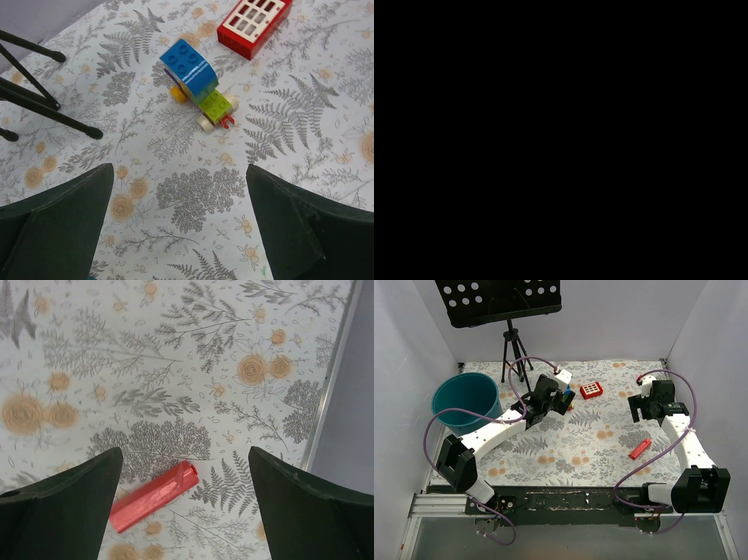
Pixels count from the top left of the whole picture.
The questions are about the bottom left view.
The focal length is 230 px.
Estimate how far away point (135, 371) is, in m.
0.272
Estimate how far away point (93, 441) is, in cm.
27.6
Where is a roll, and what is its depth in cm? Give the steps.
Pixel: (154, 496)
Opposite edges: (110, 522), (195, 468)
Size in the image = √((195 − 110)² + (522 − 468)²) = 101 px
Actual size ≈ 12.1 cm
Depth = focal length × actual size / size in the image = 230 × 12.1 / 101 = 27.6 cm
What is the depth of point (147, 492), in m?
0.280
